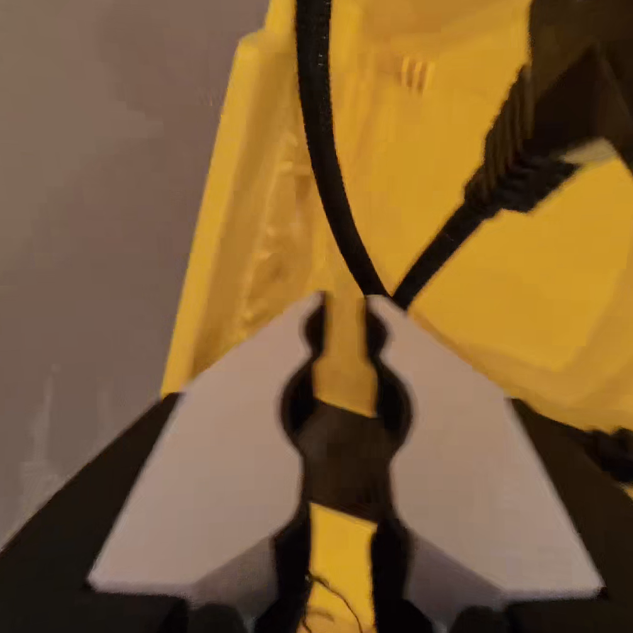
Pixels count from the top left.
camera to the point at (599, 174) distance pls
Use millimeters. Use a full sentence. The point at (599, 174) has a depth from the camera of 183 millimeters.
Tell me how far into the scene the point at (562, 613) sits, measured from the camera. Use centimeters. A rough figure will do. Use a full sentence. Along the camera's viewing axis, the point at (562, 613) is 6 centimeters out.
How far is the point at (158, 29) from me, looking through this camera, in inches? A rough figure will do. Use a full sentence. The depth of the point at (158, 29) is 8 inches.
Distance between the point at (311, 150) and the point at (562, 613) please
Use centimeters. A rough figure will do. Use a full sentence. Between the point at (311, 150) and the point at (562, 613), the distance is 11 centimeters.
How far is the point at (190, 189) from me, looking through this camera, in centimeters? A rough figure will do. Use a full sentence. Looking through the camera, the point at (190, 189) is about 22 centimeters away.
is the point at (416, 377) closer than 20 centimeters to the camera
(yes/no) yes
